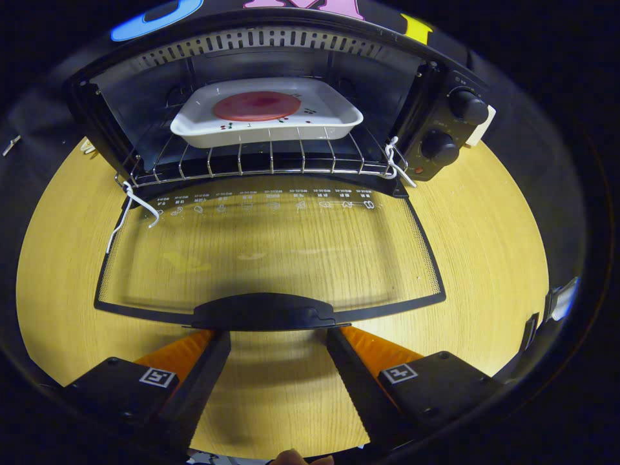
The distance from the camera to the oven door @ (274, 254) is 17.8 cm.
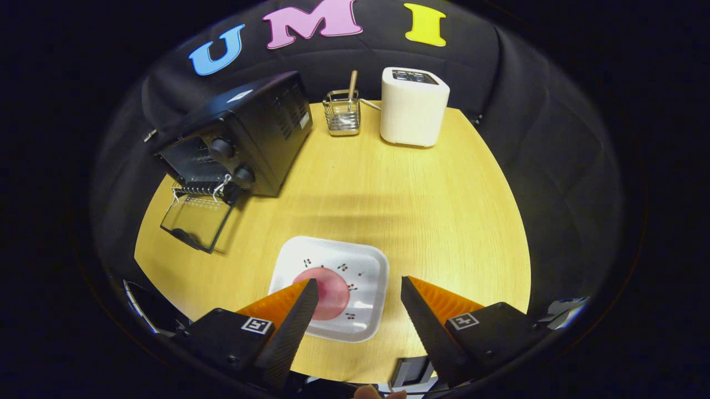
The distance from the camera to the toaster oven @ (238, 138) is 17.8 cm.
